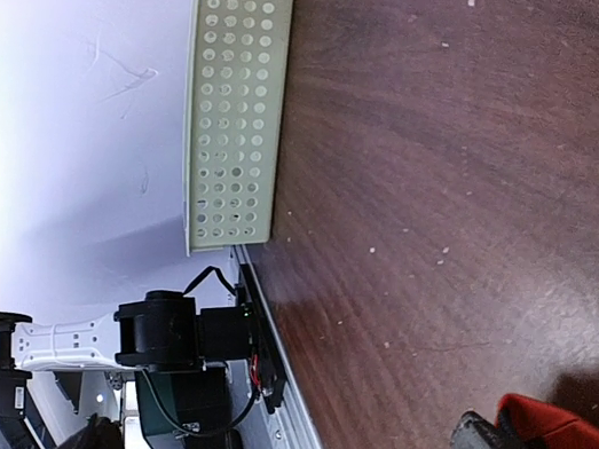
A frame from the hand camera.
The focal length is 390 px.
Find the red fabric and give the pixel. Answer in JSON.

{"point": [569, 444]}

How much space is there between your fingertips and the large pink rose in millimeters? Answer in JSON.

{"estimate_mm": null}

